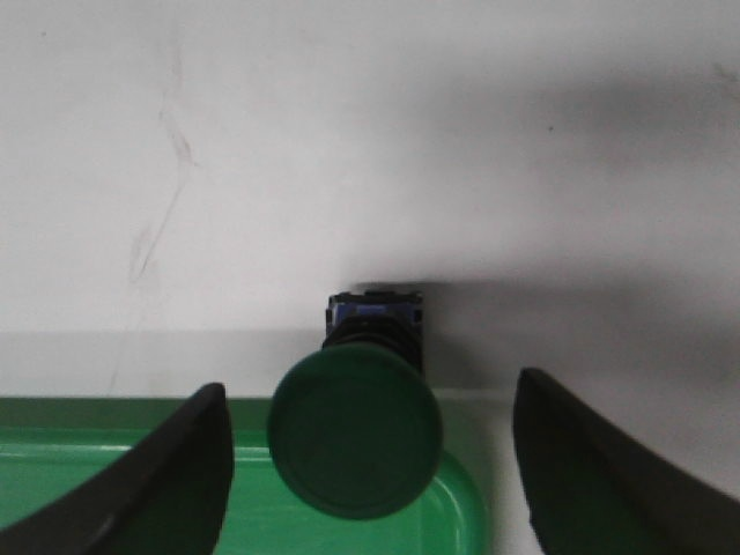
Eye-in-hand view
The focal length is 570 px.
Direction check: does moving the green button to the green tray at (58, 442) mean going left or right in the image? Left.
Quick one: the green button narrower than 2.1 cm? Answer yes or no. No.
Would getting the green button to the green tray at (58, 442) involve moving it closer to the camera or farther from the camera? Farther.
